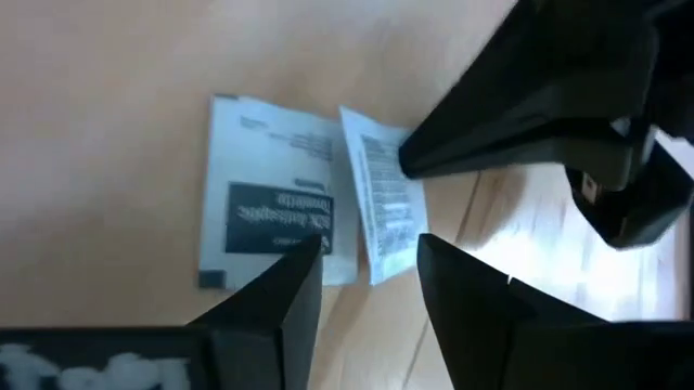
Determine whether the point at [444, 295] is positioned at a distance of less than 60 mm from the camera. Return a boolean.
false

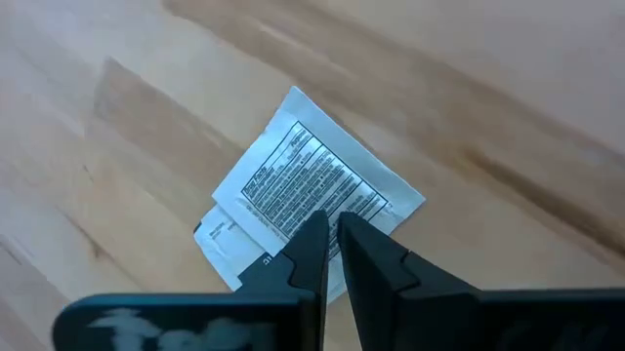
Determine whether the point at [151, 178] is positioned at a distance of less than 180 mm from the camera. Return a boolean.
true

